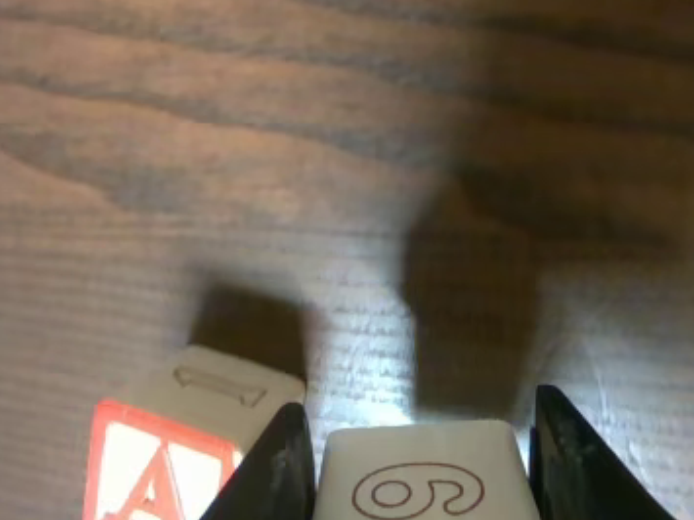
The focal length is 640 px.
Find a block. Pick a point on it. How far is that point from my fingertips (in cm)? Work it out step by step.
Where the fingertips would meet: pixel (403, 455), depth ≈ 9.5 cm
Block: pixel (425, 509), depth ≈ 7.9 cm
Ahead = object depth - fingertip depth = 7.9 - 9.5 = -1.6 cm
Right of the fingertips ≈ 0.3 cm
Down from the fingertips ≈ 0.1 cm
Straight-line distance = √(ahead² + right² + down²) = √((-1.6)² + 0.3² + 0.1²) = 1.6 cm
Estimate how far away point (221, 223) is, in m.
0.135
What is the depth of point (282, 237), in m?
0.133
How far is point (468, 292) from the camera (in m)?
0.125
